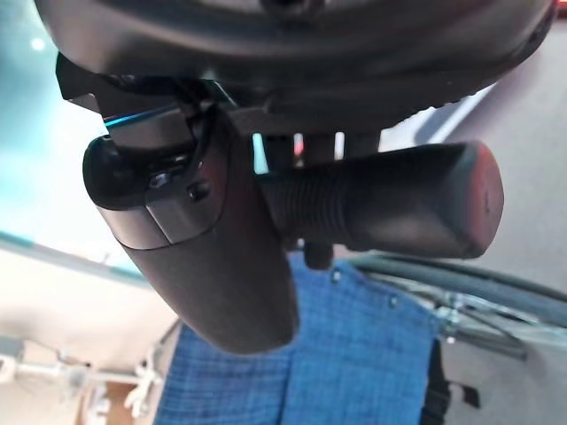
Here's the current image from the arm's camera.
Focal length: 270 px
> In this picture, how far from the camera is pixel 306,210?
~8.2cm.
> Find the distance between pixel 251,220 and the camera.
~6.7cm.
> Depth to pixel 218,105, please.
~6.1cm.
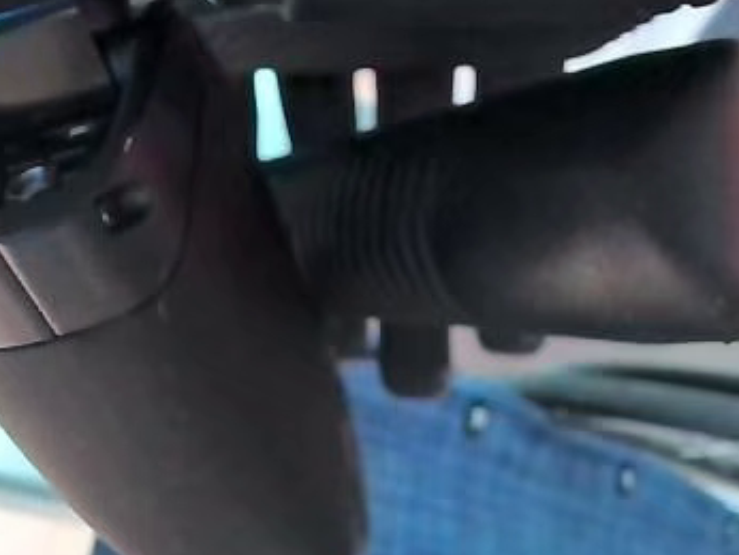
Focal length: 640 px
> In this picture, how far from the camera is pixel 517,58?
~8.4cm.
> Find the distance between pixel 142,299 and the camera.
~5.6cm.
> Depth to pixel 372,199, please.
~8.2cm.
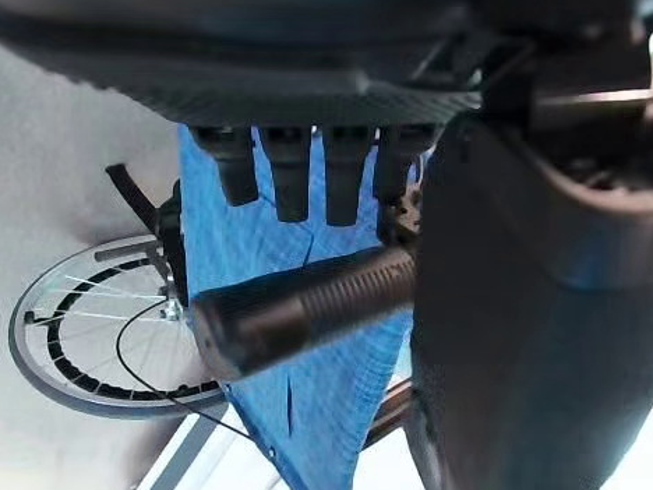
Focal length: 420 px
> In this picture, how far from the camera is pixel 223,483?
~111.7cm.
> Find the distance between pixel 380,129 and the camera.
~10.7cm.
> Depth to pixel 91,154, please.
~76.4cm.
